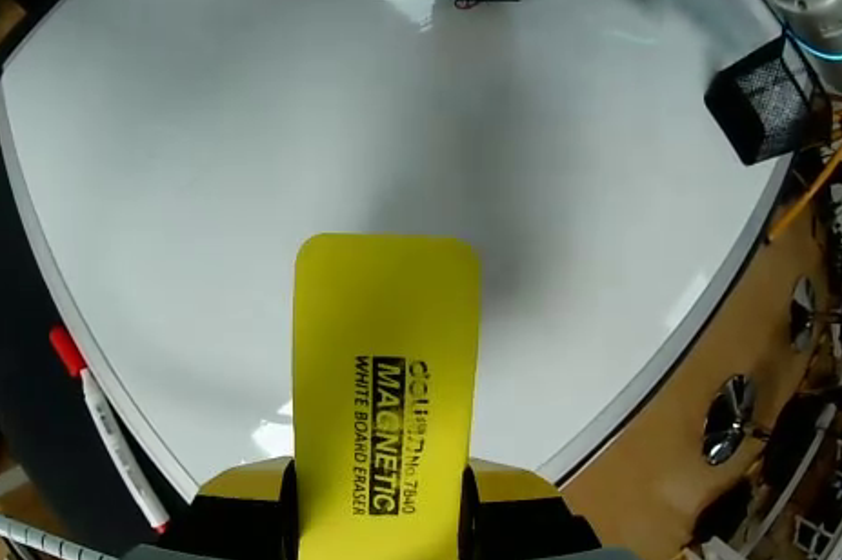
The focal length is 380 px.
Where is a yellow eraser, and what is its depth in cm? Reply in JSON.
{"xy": [382, 302], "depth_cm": 9.2}
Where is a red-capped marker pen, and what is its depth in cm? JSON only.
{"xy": [124, 460], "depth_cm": 19.4}
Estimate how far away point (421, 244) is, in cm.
9.4
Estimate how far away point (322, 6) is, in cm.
19.5
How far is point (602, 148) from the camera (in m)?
0.20
